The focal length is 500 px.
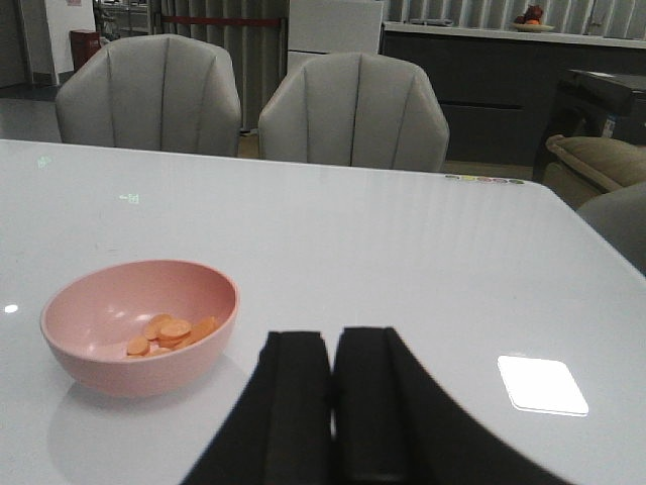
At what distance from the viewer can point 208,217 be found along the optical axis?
65.4cm

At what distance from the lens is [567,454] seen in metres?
0.331

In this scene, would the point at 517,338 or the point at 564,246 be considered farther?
the point at 564,246

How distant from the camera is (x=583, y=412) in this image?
0.368 meters

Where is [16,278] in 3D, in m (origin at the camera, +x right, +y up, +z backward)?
(-0.296, -0.046, -0.489)

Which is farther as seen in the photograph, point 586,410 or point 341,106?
point 341,106

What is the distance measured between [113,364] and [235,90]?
109.6 centimetres

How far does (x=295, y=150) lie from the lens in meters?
1.275

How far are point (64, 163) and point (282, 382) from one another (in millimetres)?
855

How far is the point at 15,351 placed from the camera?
0.390 m

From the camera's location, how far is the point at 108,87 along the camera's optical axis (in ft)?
4.335

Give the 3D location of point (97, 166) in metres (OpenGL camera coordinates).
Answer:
(-0.365, 0.105, -0.818)

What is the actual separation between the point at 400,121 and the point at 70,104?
0.834 metres

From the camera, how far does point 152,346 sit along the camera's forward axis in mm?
382

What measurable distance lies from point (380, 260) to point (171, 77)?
40.04 inches

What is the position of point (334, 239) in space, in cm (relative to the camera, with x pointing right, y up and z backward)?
(1.8, -1.1, -61.3)

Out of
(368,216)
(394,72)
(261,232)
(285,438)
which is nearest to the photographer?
(285,438)

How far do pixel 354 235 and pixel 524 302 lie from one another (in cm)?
21.4

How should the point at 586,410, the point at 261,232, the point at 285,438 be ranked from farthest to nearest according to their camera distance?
1. the point at 261,232
2. the point at 586,410
3. the point at 285,438

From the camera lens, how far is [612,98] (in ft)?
5.353

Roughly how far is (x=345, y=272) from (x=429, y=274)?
3.68 inches

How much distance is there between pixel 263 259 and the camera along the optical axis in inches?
21.90

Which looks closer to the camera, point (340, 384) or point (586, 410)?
point (340, 384)
